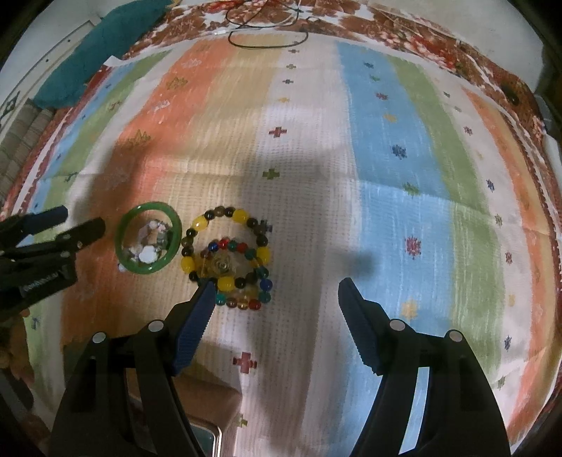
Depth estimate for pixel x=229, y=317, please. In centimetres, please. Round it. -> The depth is 16 centimetres.
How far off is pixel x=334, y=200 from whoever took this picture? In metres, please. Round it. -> About 0.19 metres.
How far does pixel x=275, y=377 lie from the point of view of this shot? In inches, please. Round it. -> It's 6 inches away.
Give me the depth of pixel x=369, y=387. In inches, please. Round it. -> Estimated at 5 inches.
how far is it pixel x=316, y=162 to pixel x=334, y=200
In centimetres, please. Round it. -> Estimated: 5 centimetres.
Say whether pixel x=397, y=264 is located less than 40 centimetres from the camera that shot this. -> Yes
